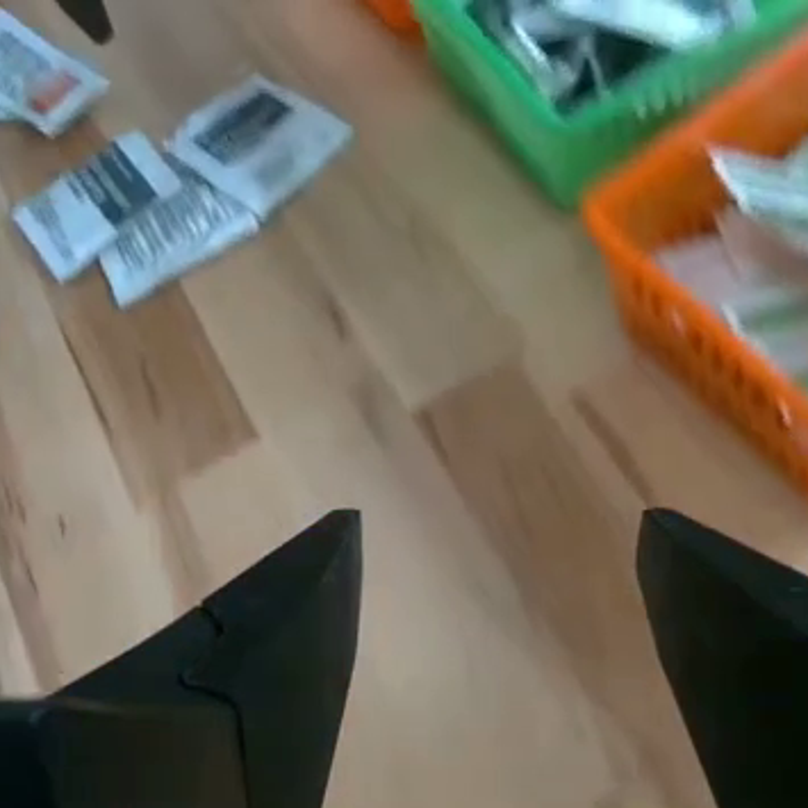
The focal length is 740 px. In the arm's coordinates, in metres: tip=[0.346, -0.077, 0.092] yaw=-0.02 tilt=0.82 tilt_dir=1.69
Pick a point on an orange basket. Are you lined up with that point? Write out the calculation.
Orange basket: pixel (752, 360)
Spot straight below the gripper: (533, 637)
Error right in the picture ≈ 0.054 m
Error up in the picture ≈ 0.052 m
Picture right, in the arm's axes = (cos(yaw), sin(yaw)) = (cos(-0.02), sin(-0.02)) = (1.000, -0.020)
Picture up, in the arm's axes = (-sin(yaw), cos(yaw)) = (0.020, 1.000)
Move = error right * picture right + error up * picture up = 0.054 * (1.000, -0.020) + 0.052 * (0.020, 1.000) = (0.055, 0.051) m
New position = tip + move = (0.346, -0.077) + (0.055, 0.051) = (0.401, -0.026) m
Distance to move = sqrt(0.055^2 + 0.051^2) = 0.075 m
Lined up (within 0.02 m)? 0.075 >= 0.02, so no
